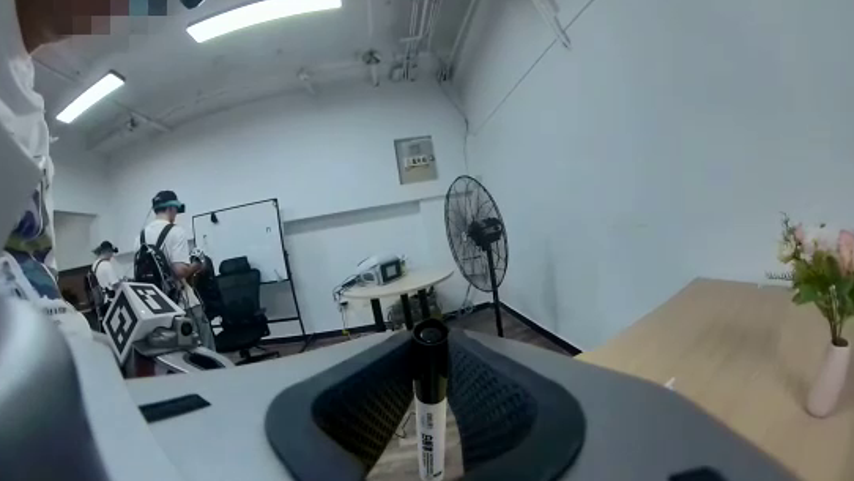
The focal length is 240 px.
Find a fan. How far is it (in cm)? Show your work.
Pixel: (478, 237)
Endpoints: (455, 262), (506, 249)
Size in pixels = sqrt((506 - 455)^2 + (262 - 249)^2) = 53 px
Real size: about 35.4 cm
Distance = focal length * real size / size in pixels = 240 * 35.4 / 53 = 160.3 cm
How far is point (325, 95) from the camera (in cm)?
270.9
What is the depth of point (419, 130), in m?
2.817
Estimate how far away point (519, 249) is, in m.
2.111
